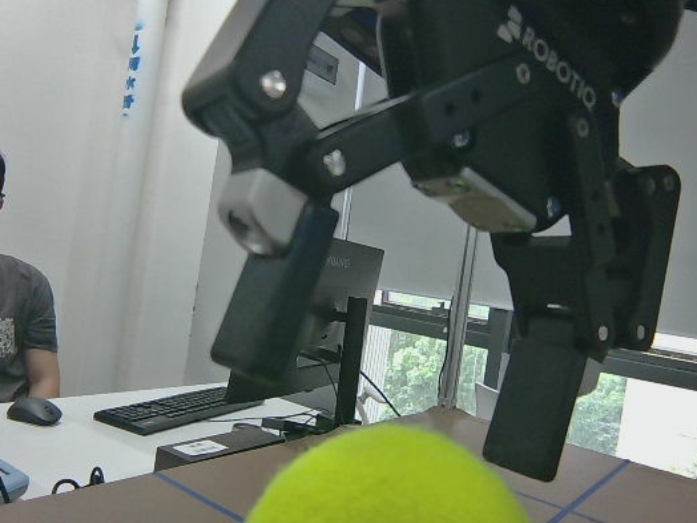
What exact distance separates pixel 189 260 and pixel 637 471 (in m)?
1.818

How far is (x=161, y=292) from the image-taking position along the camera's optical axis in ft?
8.278

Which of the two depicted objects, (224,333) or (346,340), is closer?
(224,333)

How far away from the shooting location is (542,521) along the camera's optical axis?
0.803 m

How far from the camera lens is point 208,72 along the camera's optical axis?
123 mm

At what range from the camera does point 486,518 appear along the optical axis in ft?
0.375

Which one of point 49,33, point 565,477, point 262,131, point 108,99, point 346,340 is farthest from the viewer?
point 108,99

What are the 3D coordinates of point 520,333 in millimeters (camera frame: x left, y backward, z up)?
(-54, -193, -22)

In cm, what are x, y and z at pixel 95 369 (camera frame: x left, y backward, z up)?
(104.7, -253.3, -44.5)

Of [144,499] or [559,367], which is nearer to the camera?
[559,367]

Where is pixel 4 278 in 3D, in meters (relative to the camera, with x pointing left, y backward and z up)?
(0.880, -1.569, -0.044)

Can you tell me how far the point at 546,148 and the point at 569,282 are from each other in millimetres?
39

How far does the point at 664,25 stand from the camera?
0.160m

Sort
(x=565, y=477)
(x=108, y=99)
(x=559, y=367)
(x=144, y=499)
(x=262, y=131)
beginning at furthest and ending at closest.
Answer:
(x=108, y=99)
(x=565, y=477)
(x=144, y=499)
(x=559, y=367)
(x=262, y=131)

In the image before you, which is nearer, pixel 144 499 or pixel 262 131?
pixel 262 131

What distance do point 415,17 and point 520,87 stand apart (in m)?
0.033

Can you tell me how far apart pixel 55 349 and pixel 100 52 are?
156.9 cm

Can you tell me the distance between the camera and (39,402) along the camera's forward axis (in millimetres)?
1243

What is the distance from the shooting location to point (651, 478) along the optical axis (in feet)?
3.531

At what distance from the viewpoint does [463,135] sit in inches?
5.91

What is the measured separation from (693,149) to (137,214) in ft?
7.276

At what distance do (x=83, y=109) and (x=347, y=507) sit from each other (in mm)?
2855

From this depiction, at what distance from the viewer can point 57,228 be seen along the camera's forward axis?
2612 millimetres
